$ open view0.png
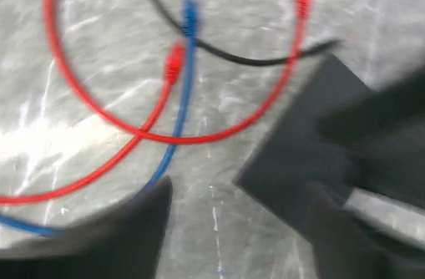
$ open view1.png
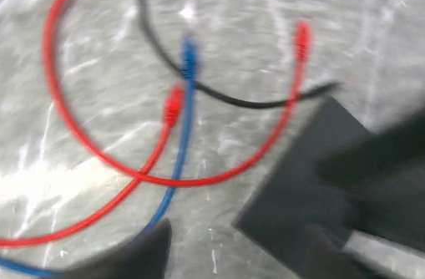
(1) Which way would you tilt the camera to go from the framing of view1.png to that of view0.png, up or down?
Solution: down
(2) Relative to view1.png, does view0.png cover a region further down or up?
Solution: down
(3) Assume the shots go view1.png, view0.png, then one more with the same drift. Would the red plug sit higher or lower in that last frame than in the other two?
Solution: higher
